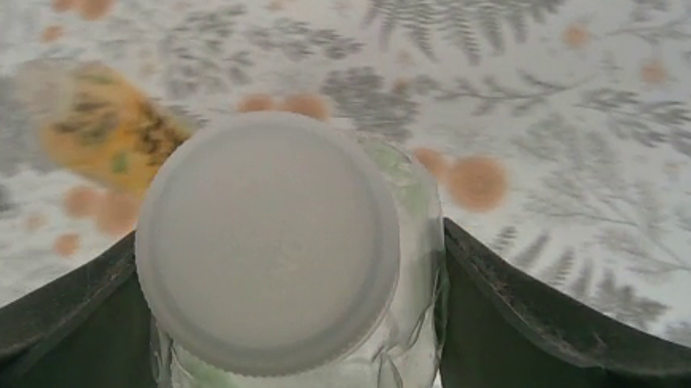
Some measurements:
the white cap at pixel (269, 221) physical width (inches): 1.8
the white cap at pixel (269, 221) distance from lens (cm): 11.0
